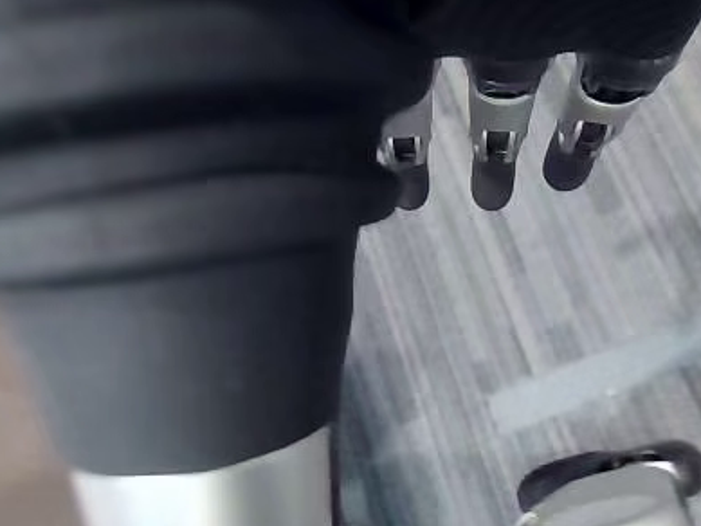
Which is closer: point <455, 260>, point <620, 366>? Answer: point <620, 366>
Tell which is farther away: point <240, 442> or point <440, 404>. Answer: point <440, 404>
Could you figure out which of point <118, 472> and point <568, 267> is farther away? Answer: point <568, 267>
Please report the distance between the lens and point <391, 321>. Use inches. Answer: 26.1
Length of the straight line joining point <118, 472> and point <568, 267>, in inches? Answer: 22.9
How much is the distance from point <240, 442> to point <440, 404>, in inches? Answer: 22.4
